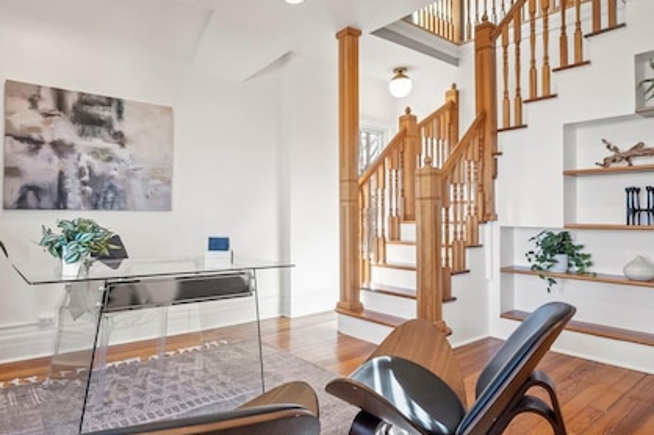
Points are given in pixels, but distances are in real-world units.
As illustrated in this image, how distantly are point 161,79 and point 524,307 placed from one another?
380cm

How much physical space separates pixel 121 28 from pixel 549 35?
3994mm

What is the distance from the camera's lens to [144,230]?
3.37 meters

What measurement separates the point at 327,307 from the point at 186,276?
8.93 ft

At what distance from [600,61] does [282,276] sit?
10.7 feet

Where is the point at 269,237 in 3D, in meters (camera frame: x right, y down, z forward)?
(-0.63, 0.20, 4.31)

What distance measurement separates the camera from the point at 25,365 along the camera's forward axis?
2687 mm

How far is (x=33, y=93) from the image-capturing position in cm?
277

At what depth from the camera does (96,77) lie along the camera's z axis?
3070mm

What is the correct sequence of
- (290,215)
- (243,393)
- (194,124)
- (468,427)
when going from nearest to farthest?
(468,427)
(243,393)
(194,124)
(290,215)

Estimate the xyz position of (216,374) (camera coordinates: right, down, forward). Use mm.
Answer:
(-759, 1050, 2747)

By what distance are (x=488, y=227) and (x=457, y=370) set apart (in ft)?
7.49

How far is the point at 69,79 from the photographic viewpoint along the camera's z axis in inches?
116

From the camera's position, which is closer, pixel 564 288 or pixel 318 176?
pixel 564 288

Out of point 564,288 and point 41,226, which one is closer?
point 41,226

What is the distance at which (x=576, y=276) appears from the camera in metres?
3.57

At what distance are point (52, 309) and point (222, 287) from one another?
1671 mm

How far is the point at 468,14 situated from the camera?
553 centimetres

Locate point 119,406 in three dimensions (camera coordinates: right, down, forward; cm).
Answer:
(-117, 105, 223)

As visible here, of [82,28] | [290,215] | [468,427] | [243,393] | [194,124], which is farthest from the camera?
[290,215]

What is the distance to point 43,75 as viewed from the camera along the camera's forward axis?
9.26ft

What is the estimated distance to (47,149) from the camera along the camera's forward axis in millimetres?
2848
